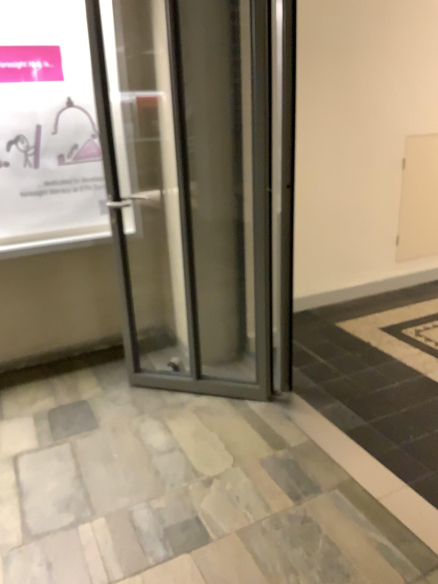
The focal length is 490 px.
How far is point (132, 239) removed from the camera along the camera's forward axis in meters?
3.15

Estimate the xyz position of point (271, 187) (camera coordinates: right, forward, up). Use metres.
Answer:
(0.24, 2.25, 0.45)

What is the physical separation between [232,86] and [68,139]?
1.03 metres

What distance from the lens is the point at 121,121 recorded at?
242 cm

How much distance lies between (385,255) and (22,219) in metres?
2.77

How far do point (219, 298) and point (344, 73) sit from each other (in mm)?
1846

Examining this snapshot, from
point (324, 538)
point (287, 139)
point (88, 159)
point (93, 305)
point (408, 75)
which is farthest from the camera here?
point (408, 75)

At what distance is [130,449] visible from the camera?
2.27 m

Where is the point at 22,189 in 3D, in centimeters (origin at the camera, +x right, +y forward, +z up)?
(-110, 278, 54)

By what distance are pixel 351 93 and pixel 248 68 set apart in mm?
1643

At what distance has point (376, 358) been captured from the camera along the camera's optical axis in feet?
9.82

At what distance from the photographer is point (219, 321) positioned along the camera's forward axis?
113 inches

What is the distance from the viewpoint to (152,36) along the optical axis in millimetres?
2703

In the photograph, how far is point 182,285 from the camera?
2.55 m

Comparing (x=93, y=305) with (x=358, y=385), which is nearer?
(x=358, y=385)

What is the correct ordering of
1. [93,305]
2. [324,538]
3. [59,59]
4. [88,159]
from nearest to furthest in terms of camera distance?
[324,538] → [59,59] → [88,159] → [93,305]

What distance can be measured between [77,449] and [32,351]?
1.03 metres

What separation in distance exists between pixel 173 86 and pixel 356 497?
2123mm

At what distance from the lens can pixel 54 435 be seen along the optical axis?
7.88 feet

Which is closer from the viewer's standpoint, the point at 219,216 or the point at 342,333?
the point at 219,216

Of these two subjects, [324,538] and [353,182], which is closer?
[324,538]

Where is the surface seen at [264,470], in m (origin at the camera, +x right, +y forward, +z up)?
(0.20, 2.09, -0.78)

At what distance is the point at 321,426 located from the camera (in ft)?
7.75
